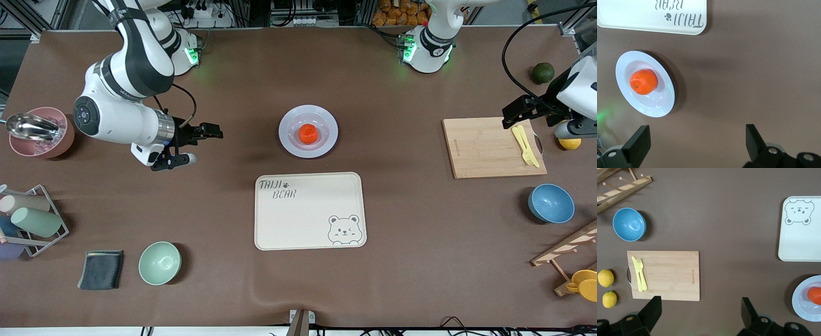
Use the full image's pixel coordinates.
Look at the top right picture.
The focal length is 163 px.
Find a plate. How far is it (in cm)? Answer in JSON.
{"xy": [664, 107], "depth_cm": 48.8}
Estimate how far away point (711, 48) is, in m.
0.392
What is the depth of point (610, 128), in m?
0.725
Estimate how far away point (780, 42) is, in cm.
32.8
